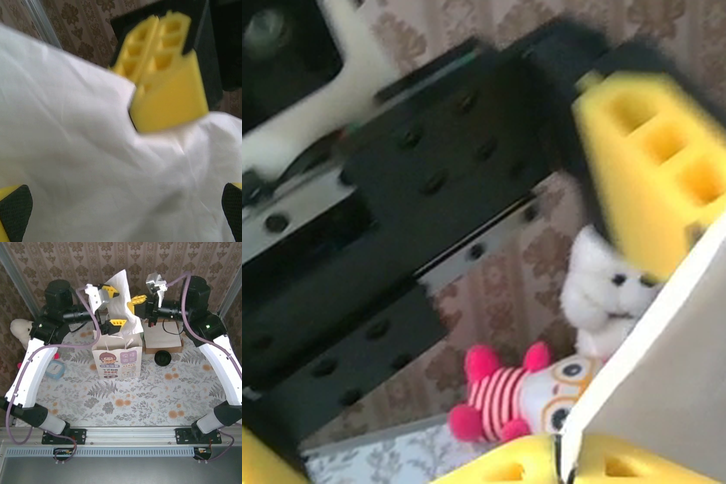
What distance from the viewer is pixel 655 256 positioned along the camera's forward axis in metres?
0.16

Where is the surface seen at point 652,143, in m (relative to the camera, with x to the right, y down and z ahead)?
(0.038, -0.022, 0.148)

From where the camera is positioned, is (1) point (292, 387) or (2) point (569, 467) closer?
(2) point (569, 467)

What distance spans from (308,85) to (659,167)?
0.07 metres

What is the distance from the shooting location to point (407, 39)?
26.48 inches

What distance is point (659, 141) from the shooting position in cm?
14.9

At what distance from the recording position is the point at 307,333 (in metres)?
0.18

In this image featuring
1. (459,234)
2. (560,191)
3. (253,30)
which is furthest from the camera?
(560,191)

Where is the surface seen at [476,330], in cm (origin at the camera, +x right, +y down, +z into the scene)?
(-0.7, 10.9, 85.7)

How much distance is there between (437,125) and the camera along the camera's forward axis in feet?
0.55

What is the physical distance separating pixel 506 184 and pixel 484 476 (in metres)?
0.12

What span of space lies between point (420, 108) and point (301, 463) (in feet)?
0.31

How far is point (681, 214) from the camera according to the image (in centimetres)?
13.8

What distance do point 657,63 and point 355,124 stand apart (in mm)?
75

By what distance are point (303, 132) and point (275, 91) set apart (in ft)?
0.12

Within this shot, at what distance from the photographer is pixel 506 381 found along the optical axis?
30.31 inches

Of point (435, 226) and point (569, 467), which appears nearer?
point (569, 467)

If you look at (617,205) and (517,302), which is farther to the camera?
(517,302)

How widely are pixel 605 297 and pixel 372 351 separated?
577mm

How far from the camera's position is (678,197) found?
0.456 feet

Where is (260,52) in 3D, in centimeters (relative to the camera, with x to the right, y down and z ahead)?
(-4.0, -3.4, 12.4)

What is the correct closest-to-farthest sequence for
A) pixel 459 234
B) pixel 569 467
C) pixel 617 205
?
pixel 569 467
pixel 617 205
pixel 459 234

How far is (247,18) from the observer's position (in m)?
0.12
